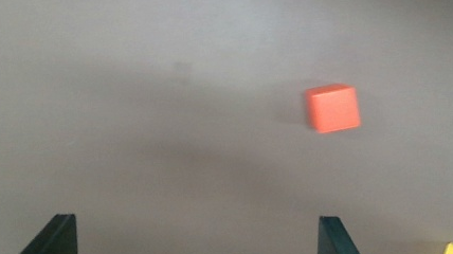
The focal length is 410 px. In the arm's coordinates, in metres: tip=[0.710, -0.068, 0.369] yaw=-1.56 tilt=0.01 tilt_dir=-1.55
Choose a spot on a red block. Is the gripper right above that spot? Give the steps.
Red block: at (332, 103)
Where the gripper would land: (215, 92)
Gap right in the picture ≈ 0.143 m
Gap up in the picture ≈ -0.011 m
Picture right, in the arm's axes = (cos(yaw), sin(yaw)) = (cos(-1.56), sin(-1.56)) = (0.011, -1.000)
Picture up, in the arm's axes = (-sin(yaw), cos(yaw)) = (1.000, 0.011)
Move = gap right × picture right + gap up × picture up = 0.143 × (0.011, -1.000) + (-0.011) × (1.000, 0.011) = (-0.009, -0.143) m
New position = tip + move = (0.710, -0.068) + (-0.009, -0.143) = (0.701, -0.211) m
Distance to move = √((-0.009)² + (-0.143)²) = 0.143 m
Lined up (within 0.02 m)? 0.143 ≥ 0.02, so no
